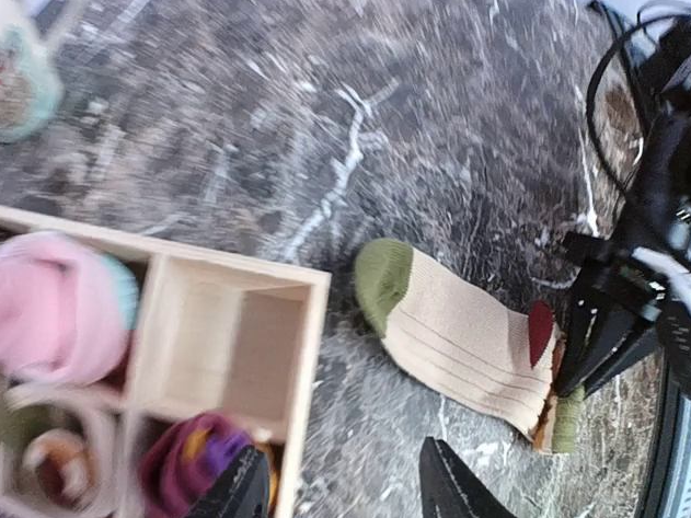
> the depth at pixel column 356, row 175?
0.251 metres
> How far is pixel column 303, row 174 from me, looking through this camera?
0.244 metres
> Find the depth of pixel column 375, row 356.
0.220 metres
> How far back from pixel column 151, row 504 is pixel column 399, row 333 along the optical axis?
0.104 metres
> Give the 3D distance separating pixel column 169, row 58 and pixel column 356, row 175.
0.184 metres
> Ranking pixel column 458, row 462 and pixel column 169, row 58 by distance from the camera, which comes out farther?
pixel column 169, row 58
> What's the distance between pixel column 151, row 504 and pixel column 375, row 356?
0.147 metres
